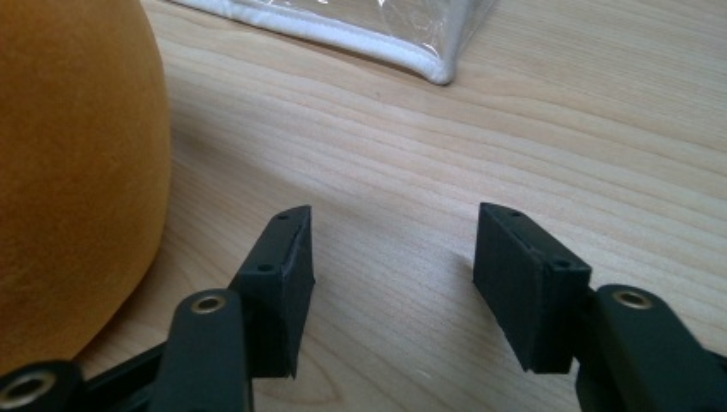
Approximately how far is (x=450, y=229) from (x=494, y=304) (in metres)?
0.039

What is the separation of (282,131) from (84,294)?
8.2cm

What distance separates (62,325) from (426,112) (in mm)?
129

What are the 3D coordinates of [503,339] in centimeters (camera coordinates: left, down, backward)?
(-3.9, 3.7, -10.2)

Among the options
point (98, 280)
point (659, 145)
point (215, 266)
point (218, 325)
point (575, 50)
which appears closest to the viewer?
point (218, 325)

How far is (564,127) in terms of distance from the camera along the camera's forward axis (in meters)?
0.141

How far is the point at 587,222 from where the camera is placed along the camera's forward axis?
0.120m

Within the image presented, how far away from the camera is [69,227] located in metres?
0.077

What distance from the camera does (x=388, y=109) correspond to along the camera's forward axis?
148mm

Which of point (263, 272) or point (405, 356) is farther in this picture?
point (405, 356)

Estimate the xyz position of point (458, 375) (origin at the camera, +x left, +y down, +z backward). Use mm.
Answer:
(-25, 44, -97)

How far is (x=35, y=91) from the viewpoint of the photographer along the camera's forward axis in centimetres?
6.5

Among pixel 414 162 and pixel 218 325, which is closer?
pixel 218 325

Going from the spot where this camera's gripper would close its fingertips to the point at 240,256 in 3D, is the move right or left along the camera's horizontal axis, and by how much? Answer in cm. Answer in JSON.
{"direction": "left", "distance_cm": 4.7}

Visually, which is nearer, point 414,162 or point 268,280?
point 268,280

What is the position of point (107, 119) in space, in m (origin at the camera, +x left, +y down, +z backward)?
(0.056, -0.019, -0.080)

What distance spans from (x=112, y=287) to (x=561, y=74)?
17.9 centimetres

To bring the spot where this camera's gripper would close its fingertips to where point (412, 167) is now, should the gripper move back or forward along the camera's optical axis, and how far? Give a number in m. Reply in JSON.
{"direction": "forward", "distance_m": 0.020}

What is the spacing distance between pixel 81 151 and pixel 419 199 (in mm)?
92

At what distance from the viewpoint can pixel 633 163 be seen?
0.432 ft

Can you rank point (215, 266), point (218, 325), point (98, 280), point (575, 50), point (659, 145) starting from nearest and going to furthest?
1. point (218, 325)
2. point (98, 280)
3. point (215, 266)
4. point (659, 145)
5. point (575, 50)

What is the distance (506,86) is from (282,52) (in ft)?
0.325

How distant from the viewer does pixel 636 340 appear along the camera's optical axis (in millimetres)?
53

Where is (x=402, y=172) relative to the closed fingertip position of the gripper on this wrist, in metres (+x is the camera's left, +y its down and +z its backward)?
(-0.005, -0.018, -0.019)

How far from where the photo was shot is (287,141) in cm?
14.0

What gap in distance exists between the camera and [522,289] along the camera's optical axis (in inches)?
2.83

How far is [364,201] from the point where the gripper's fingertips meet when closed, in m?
0.017
